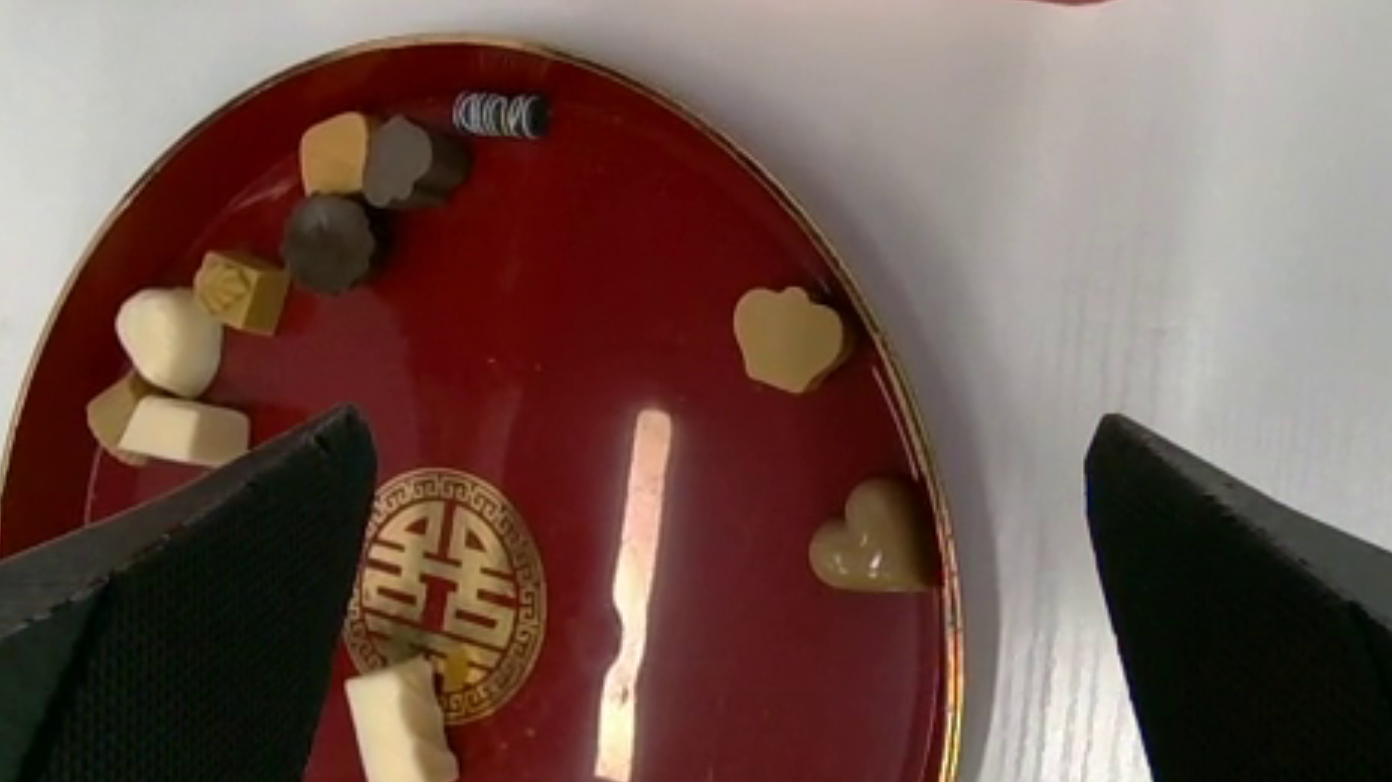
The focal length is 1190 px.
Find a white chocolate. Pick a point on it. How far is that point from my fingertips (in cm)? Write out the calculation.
Where the fingertips would meet: at (724, 446), depth ≈ 14.9 cm
White chocolate: at (170, 336), depth ≈ 35.3 cm
Ahead = object depth - fingertip depth = 35.3 - 14.9 = 20.4 cm
Right of the fingertips ≈ -17.0 cm
Down from the fingertips ≈ -0.8 cm
Straight-line distance = sqrt(ahead^2 + right^2 + down^2) = sqrt(20.4^2 + (-17.0)^2 + (-0.8)^2) = 26.6 cm
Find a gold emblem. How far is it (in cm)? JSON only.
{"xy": [451, 590], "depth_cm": 32.5}
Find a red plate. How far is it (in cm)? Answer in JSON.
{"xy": [705, 714], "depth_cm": 29.5}
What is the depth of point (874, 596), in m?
0.280
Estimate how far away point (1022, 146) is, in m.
0.279
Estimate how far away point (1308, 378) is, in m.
0.253
